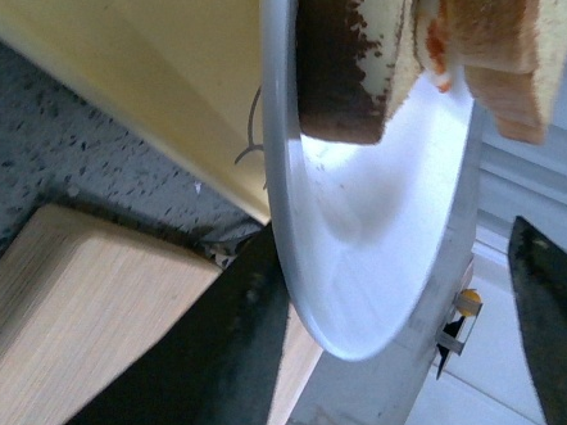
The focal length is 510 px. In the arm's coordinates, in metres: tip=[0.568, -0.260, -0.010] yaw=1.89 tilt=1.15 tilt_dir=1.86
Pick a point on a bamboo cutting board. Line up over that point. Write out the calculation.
Bamboo cutting board: pixel (80, 297)
Where the gripper would land: (177, 175)
Gap right in the picture ≈ -0.026 m
Gap up in the picture ≈ -0.021 m
Picture right, in the arm's axes = (cos(yaw), sin(yaw)) = (cos(1.89), sin(1.89)) = (-0.314, 0.949)
Picture up, in the arm's axes = (-sin(yaw), cos(yaw)) = (-0.949, -0.314)
Move = gap right × picture right + gap up × picture up = -0.026 × (-0.314, 0.949) + (-0.021) × (-0.949, -0.314) = (0.028, -0.018) m
New position = tip + move = (0.568, -0.260) + (0.028, -0.018) = (0.596, -0.278) m
Distance to move = √(0.028² + (-0.018)²) = 0.033 m
Lined up already (within 0.02 m)? 0.033 ≥ 0.02, so no
